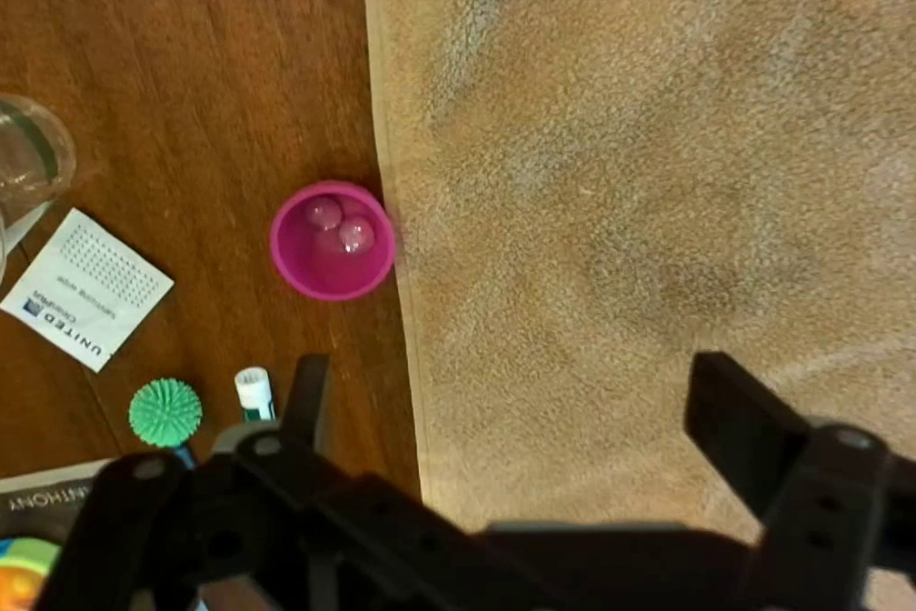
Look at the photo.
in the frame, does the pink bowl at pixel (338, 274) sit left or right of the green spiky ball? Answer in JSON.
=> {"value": "right"}
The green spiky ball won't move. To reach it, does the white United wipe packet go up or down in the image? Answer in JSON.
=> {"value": "down"}
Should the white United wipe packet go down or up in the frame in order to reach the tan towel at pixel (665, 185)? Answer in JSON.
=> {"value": "up"}
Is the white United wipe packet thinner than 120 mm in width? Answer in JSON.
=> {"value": true}
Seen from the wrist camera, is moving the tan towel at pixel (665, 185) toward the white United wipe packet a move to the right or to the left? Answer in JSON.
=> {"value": "left"}
